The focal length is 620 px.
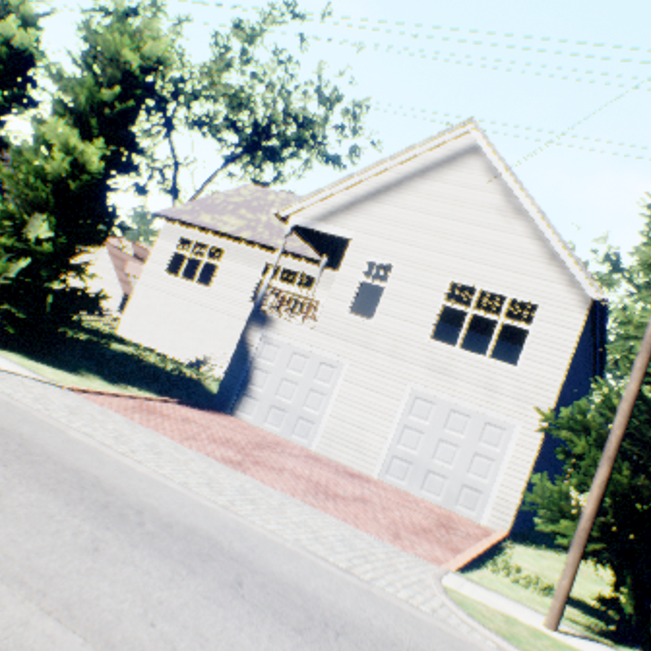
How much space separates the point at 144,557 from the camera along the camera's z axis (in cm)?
583

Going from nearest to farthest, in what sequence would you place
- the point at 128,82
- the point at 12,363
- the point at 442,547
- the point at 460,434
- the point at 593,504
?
1. the point at 593,504
2. the point at 442,547
3. the point at 12,363
4. the point at 460,434
5. the point at 128,82

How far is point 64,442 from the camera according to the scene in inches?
371

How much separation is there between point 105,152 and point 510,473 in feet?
47.7

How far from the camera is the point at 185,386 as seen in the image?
21.5 m

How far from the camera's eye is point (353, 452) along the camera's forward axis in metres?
18.2

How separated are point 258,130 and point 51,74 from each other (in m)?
23.1

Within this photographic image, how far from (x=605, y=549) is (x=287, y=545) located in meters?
6.22

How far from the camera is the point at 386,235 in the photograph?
1980cm

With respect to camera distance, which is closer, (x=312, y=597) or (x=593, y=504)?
(x=312, y=597)

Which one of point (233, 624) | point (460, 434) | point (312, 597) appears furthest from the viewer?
point (460, 434)

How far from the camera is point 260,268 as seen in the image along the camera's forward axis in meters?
27.6

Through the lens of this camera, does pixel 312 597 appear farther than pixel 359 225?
No

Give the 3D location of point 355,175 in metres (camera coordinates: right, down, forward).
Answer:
(1.05, -4.82, 20.30)

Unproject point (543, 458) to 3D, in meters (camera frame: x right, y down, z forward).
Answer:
(6.62, 4.03, 18.07)

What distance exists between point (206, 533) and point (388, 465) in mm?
11024

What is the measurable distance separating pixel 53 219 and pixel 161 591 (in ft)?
48.3

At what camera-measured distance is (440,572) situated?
9914 mm

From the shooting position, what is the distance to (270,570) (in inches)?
269

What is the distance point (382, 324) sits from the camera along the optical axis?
19.0m

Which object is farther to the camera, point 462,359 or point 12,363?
point 462,359

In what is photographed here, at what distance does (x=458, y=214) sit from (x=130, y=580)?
1594 centimetres

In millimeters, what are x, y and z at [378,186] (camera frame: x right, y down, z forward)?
(1819, -4482, 20412)
